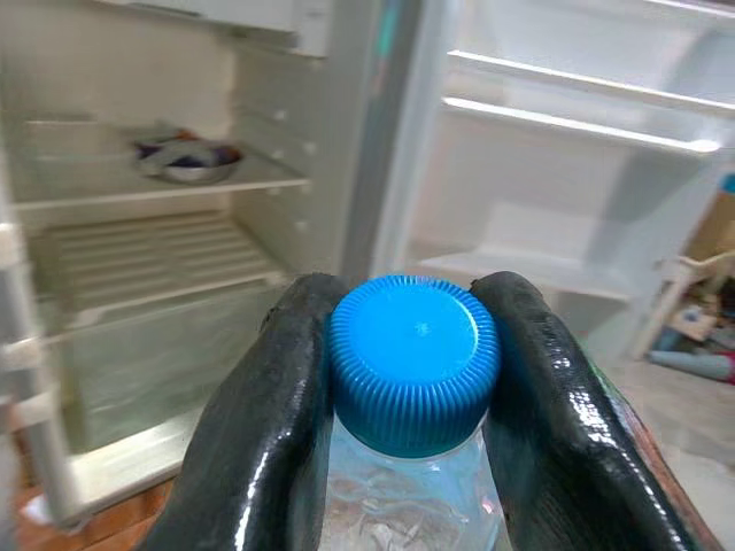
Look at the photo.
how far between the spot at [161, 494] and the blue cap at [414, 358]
roughly 32.4 inches
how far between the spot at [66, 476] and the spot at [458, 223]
roughly 24.4 inches
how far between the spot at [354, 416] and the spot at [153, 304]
roughly 26.2 inches
